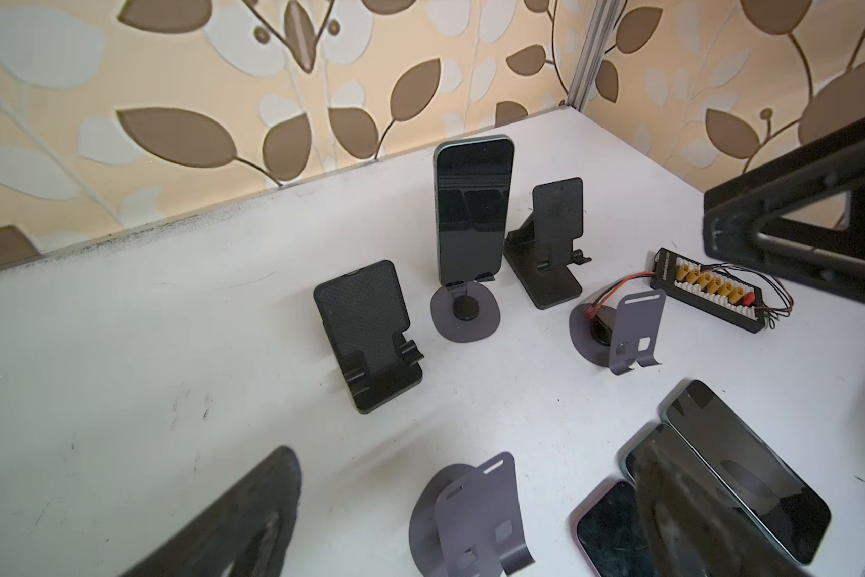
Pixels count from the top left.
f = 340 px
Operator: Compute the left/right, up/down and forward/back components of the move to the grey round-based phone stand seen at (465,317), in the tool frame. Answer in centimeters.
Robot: left: 0.2 / down: 13.4 / forward: 27.2
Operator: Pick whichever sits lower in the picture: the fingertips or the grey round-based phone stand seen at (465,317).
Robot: The fingertips.
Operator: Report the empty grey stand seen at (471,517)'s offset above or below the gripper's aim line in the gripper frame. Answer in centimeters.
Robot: down: 13.6
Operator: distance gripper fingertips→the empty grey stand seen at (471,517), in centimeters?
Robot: 15.1
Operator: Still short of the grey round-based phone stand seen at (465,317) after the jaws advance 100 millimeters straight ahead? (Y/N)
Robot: Y.
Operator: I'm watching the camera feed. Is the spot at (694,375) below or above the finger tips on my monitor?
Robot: Above.
